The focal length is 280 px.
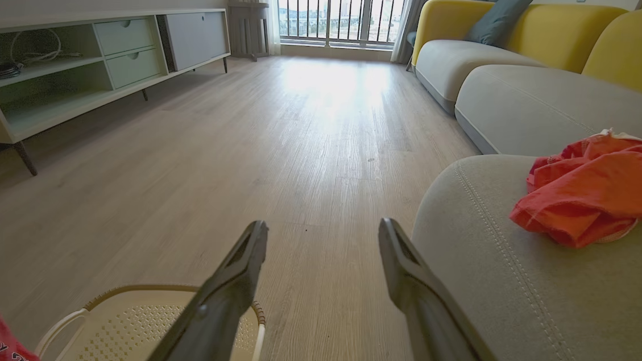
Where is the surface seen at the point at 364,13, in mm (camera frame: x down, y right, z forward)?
(-2057, 539, 3450)

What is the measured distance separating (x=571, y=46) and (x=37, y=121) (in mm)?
2455

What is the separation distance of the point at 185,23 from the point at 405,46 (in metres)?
2.448

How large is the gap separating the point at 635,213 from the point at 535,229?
100 millimetres

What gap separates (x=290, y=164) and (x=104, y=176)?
0.715 meters

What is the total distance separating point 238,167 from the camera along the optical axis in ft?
3.765

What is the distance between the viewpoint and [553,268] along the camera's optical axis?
277mm

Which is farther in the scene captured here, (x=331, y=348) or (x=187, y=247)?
(x=187, y=247)

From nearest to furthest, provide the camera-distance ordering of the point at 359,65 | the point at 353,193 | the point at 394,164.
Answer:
the point at 353,193 → the point at 394,164 → the point at 359,65

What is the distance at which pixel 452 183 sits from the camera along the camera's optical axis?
1.537ft

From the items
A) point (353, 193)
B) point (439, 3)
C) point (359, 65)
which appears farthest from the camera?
point (359, 65)

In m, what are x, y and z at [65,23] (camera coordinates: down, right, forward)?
(-0.629, -1.022, 1.076)

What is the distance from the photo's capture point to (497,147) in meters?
1.079

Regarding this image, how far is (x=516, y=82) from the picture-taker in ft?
3.547

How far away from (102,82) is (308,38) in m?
2.766

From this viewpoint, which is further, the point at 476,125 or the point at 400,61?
the point at 400,61

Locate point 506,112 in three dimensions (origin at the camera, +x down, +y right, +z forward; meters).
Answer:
(-0.255, 0.693, 1.046)

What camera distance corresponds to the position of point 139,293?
0.446 metres

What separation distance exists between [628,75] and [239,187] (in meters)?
1.630

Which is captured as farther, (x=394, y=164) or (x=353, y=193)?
(x=394, y=164)

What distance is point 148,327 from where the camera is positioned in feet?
1.539

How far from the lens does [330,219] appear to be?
2.892ft

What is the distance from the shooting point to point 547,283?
0.267 meters
